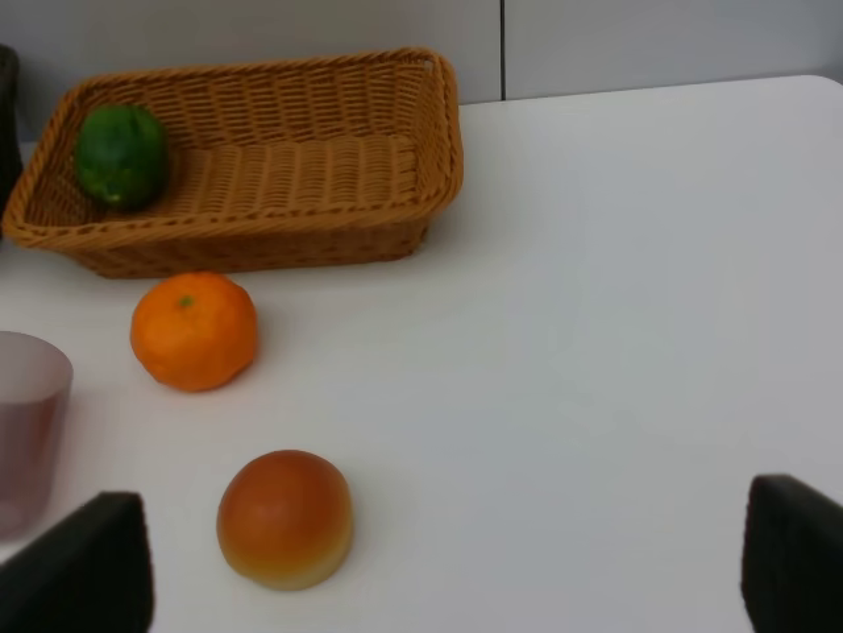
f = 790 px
Input: Where's the tan basket near [239, 238] relative to the claw, left or right? If it isn't there, say missing.
Output: left
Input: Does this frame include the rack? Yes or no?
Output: no
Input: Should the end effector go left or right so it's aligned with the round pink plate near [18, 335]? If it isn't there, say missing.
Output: missing
Input: Does this frame include the cup? Yes or no?
Output: yes
